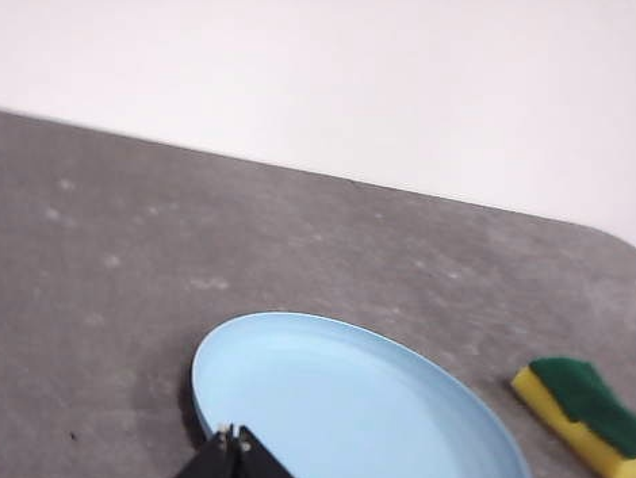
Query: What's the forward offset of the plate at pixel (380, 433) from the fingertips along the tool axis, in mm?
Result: 215 millimeters
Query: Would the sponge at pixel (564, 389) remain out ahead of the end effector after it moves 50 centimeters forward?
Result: nope
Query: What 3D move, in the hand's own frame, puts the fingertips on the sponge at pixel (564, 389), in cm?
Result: right by 24.0 centimeters, down by 13.0 centimeters, forward by 28.8 centimeters
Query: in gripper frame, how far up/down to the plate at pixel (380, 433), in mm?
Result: down by 124 millimeters
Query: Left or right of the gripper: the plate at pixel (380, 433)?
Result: right
